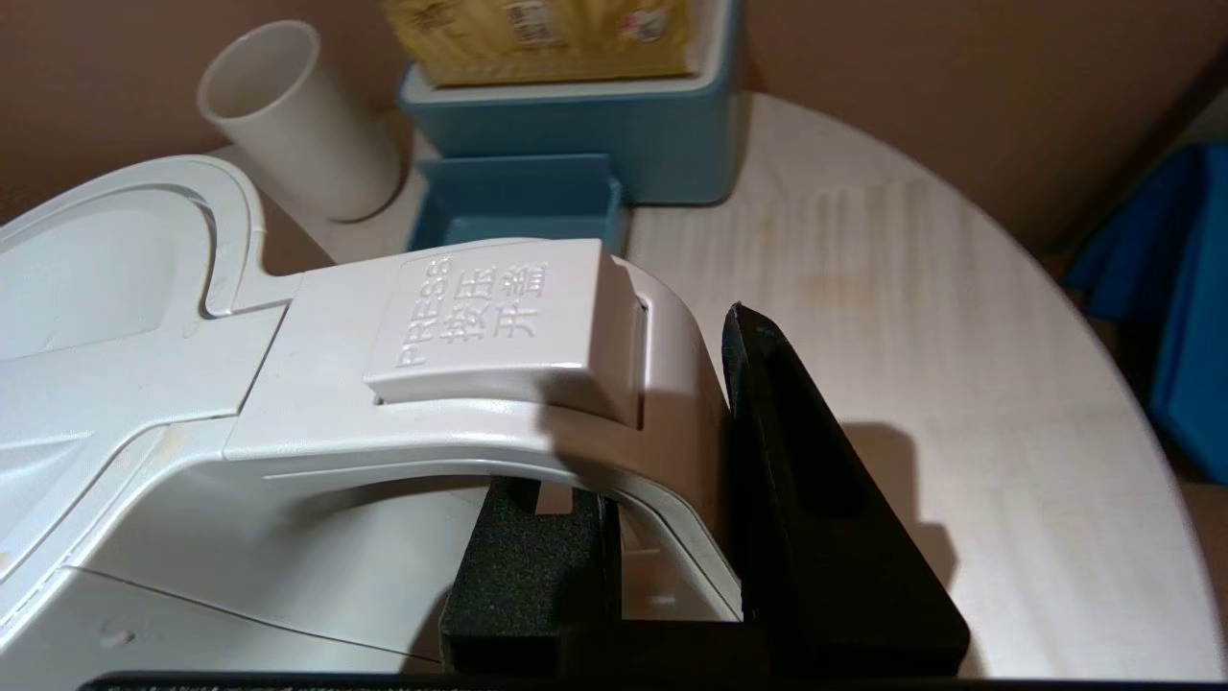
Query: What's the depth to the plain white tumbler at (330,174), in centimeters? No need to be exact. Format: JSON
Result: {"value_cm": 37}
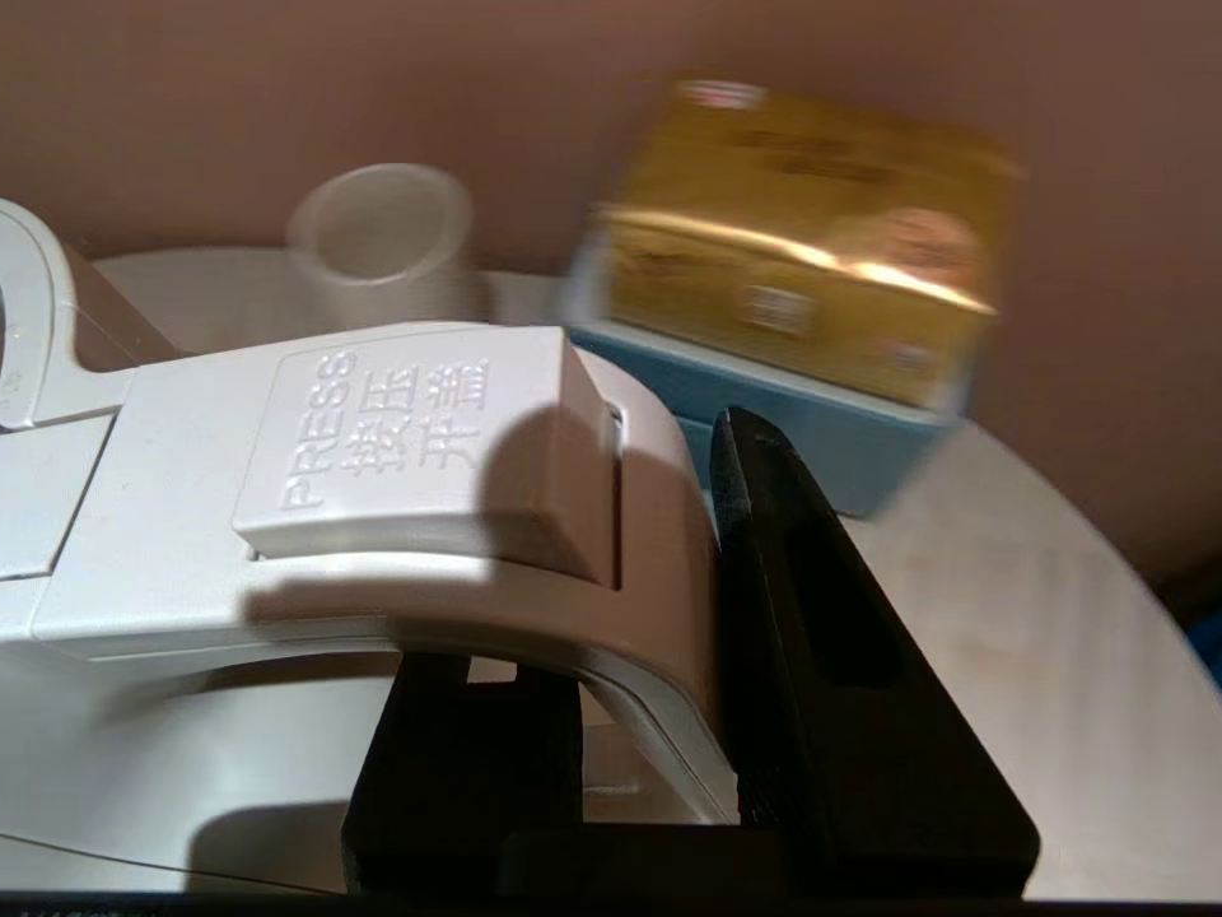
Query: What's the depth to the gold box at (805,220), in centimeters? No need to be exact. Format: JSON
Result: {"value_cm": 28}
